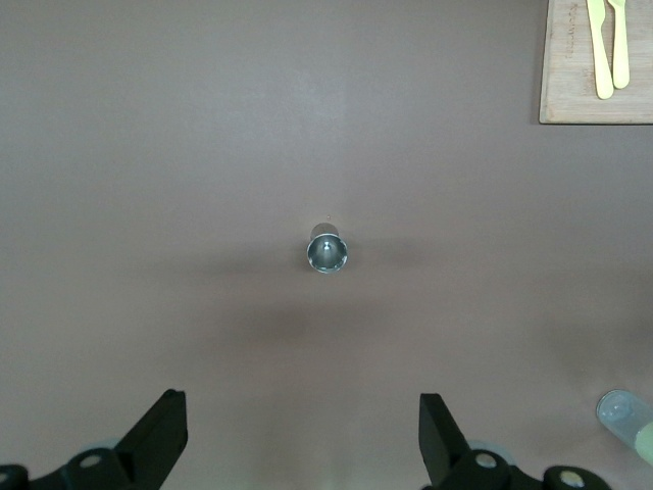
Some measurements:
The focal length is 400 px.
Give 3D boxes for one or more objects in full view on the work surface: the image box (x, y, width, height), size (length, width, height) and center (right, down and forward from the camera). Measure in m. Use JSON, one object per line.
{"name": "small metallic cup", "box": [307, 223, 41, 51], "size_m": [0.047, 0.046, 0.106], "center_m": [-0.003, 0.000, 0.529]}

